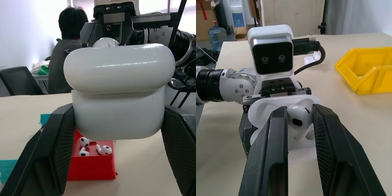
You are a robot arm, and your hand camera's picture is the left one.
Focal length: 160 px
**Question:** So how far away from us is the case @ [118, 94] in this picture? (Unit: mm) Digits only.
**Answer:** 81

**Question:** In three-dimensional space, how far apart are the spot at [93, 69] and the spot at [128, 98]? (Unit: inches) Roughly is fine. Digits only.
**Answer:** 1

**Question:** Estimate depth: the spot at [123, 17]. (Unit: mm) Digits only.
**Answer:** 150

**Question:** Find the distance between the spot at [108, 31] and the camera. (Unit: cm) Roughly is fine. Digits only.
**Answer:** 16

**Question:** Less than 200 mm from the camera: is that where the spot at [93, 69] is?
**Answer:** yes

